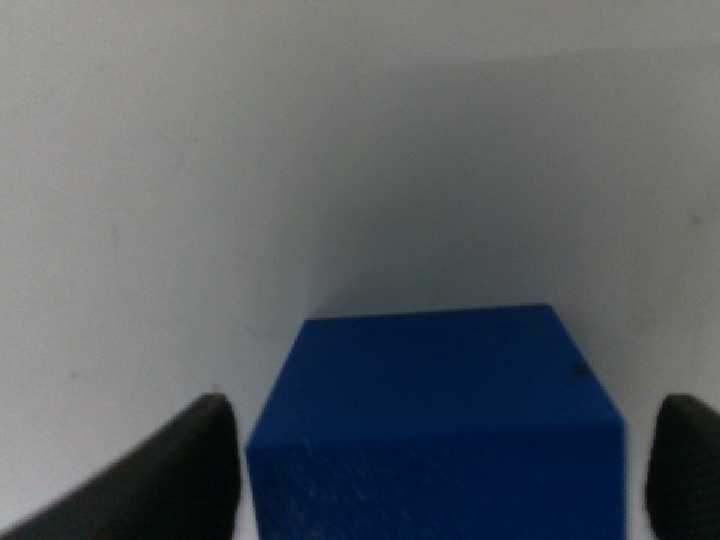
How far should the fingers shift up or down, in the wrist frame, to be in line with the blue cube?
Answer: Just 1.4 cm up.
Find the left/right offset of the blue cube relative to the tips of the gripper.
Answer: Looks like 0.1 cm to the left.
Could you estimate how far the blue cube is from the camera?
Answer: Estimated at 10.4 cm.
